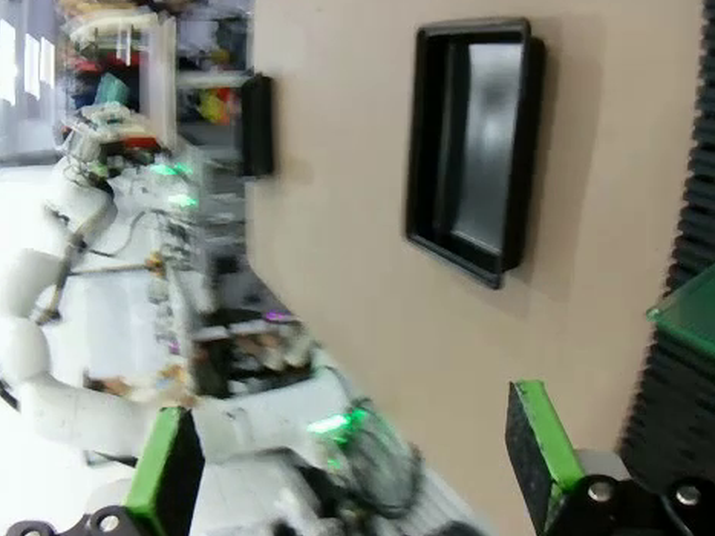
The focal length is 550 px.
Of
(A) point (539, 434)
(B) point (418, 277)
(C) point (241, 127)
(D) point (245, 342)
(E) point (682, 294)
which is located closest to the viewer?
(A) point (539, 434)

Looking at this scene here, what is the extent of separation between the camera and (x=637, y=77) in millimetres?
287

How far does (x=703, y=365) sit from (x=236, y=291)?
3123mm

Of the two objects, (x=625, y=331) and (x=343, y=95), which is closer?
(x=625, y=331)

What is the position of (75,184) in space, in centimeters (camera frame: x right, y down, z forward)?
(-58.7, -17.1, 104.5)

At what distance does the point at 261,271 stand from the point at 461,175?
0.64 m

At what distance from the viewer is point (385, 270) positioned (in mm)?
600

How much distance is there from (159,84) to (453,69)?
2.31 m

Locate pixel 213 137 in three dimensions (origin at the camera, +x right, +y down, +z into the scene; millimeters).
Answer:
(-758, -683, 2793)

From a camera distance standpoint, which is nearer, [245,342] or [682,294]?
[682,294]

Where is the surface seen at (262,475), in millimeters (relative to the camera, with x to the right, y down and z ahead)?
(-645, 1393, 3523)

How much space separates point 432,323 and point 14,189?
400.9 cm

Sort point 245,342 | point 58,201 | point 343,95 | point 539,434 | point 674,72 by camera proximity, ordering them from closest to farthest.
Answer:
point 539,434
point 674,72
point 343,95
point 58,201
point 245,342

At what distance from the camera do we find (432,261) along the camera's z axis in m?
0.52

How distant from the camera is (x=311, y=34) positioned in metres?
0.72

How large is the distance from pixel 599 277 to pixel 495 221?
0.354ft

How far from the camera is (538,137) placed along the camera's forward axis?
0.37 metres

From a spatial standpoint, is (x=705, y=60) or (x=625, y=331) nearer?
(x=705, y=60)

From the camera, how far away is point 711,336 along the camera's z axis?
0.18m

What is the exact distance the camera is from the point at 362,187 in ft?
2.05

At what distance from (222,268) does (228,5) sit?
2809 millimetres

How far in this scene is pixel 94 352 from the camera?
2.36 meters

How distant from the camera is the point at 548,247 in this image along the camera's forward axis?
1.233ft
